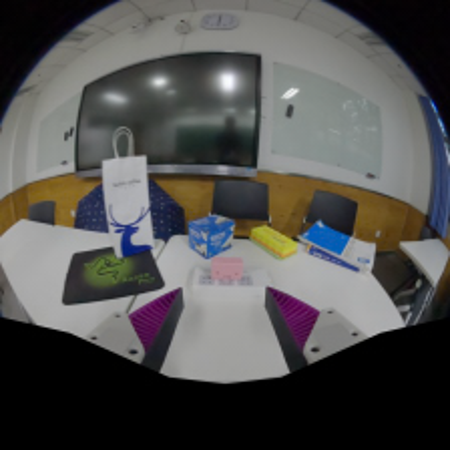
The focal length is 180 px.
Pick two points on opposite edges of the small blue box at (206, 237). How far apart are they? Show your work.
Physical span ≈ 12.9 cm
Endpoints: (189, 237), (232, 237)
Span in the image = 232 − 189 = 43 px
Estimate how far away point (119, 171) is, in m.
0.385
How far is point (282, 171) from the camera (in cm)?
148.6
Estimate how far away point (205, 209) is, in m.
1.639
